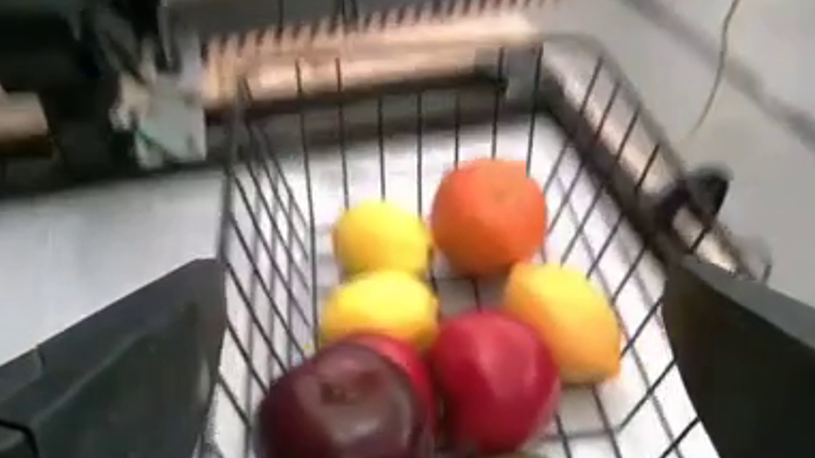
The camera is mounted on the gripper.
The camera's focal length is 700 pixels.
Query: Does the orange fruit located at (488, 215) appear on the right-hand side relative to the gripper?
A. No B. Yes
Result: B
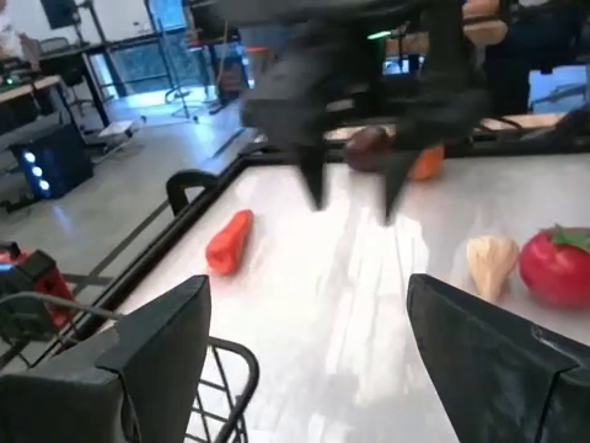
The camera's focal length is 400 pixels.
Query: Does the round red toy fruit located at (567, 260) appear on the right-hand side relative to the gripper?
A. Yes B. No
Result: A
